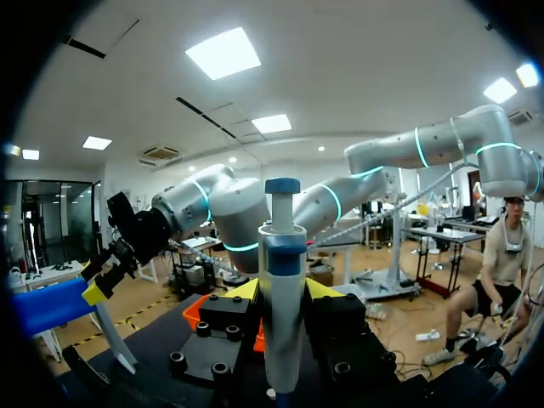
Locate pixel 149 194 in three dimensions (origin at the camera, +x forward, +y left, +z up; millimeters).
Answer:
(4152, 3759, 530)

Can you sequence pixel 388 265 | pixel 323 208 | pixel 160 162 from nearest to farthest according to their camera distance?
1. pixel 323 208
2. pixel 388 265
3. pixel 160 162

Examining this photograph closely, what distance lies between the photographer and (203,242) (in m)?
2.12

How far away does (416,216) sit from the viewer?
3.84 metres

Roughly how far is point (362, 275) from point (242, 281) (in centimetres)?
157.9

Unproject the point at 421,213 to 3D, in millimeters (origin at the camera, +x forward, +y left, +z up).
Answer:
(3514, -3509, -27)

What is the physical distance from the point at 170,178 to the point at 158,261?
111.21 inches

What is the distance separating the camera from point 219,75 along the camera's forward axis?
142.0cm

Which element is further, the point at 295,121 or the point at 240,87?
the point at 295,121

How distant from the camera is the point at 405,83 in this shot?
56.03 inches

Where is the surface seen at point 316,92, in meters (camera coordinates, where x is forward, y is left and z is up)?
(1.969, -0.475, 1.594)

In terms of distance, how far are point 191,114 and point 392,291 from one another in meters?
3.58

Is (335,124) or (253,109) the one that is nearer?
(253,109)

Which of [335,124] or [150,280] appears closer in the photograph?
[150,280]

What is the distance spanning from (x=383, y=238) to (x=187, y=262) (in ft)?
14.72

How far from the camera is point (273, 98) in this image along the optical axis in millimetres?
2104

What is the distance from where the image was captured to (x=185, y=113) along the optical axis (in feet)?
6.92

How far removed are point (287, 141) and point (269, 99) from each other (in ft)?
4.89

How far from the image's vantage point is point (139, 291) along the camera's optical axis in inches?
76.81

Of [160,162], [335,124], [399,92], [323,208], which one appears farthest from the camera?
[160,162]

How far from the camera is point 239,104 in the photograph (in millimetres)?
2185

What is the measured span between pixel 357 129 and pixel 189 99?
3080 mm

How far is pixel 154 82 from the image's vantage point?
1221 millimetres
